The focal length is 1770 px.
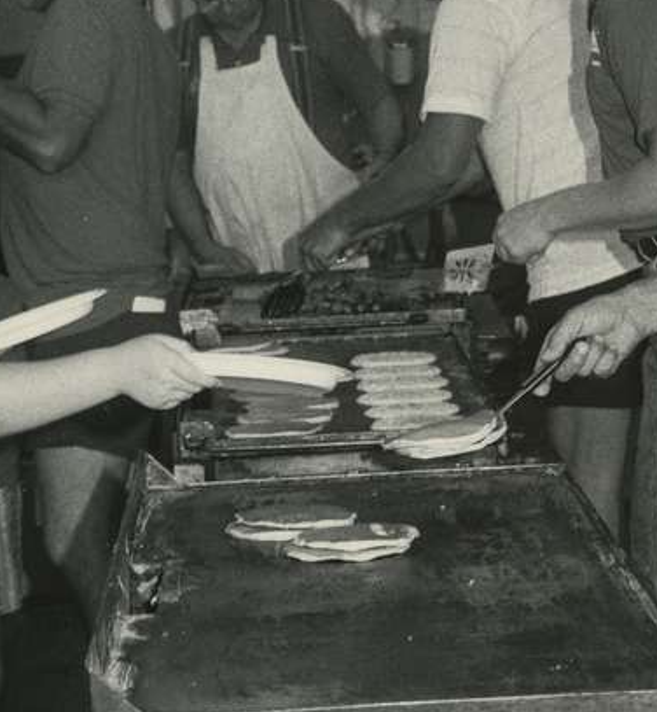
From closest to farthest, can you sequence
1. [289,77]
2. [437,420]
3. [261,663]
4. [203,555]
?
[261,663]
[203,555]
[437,420]
[289,77]

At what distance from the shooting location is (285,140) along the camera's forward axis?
476 cm

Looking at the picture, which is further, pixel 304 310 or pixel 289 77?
pixel 289 77

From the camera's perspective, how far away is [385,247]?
16.8 ft

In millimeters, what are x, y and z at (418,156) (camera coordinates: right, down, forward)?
(189, -417, 3691)

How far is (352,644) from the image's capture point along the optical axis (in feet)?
6.55

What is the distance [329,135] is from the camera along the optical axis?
4825 mm

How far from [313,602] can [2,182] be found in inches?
73.8

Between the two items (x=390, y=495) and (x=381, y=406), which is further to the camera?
(x=381, y=406)

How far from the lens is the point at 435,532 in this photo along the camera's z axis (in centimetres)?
239

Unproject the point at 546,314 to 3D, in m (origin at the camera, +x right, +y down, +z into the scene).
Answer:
(0.44, -0.09, 3.59)

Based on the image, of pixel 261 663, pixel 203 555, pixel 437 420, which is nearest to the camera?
pixel 261 663

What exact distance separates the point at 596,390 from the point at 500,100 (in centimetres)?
64

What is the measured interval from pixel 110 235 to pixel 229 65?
3.86 feet

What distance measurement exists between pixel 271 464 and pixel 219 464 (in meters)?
0.08

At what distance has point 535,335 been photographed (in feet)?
11.7

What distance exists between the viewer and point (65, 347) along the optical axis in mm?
3646

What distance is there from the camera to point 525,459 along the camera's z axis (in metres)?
2.70

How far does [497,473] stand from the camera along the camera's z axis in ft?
8.69

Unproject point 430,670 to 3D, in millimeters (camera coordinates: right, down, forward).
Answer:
(110, 337, 1901)

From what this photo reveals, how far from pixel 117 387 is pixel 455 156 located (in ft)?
5.52

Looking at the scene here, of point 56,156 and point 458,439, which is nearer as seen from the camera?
point 458,439

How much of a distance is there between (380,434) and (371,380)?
45cm
